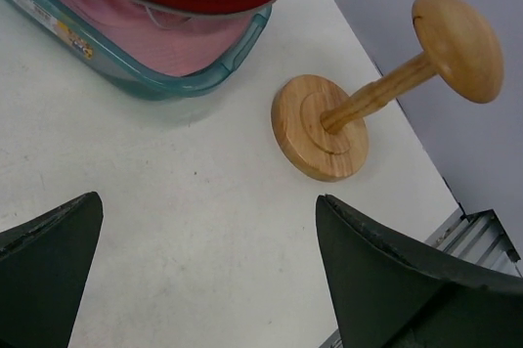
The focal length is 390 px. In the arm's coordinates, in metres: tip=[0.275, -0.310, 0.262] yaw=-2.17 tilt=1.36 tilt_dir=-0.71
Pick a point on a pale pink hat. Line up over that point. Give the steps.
Pale pink hat: pixel (176, 40)
Going straight down, the gripper lands at: (94, 279)
Gap right in the picture ≈ 0.033 m
Gap up in the picture ≈ 0.227 m
Picture right, in the arm's axes = (cos(yaw), sin(yaw)) = (cos(-2.17), sin(-2.17)) = (-0.564, -0.826)
Picture up, in the arm's axes = (-sin(yaw), cos(yaw)) = (0.826, -0.564)
Move = gap right × picture right + gap up × picture up = 0.033 × (-0.564, -0.826) + 0.227 × (0.826, -0.564) = (0.169, -0.155) m
New position = tip + move = (0.275, -0.310) + (0.169, -0.155) = (0.444, -0.465) m
Distance to move = √(0.169² + (-0.155)²) = 0.229 m
Already lined up (within 0.02 m)? 0.229 ≥ 0.02, so no
